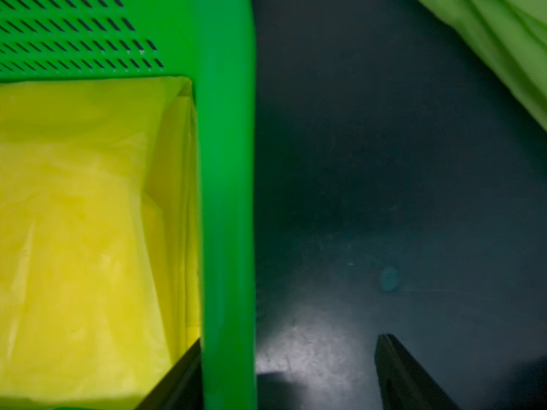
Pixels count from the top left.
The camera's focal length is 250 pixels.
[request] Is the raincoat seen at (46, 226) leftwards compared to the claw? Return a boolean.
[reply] True
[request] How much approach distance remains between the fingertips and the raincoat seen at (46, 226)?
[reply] 53 millimetres.
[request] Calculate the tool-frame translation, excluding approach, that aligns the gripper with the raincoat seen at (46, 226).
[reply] 133 millimetres to the left and 22 millimetres up.
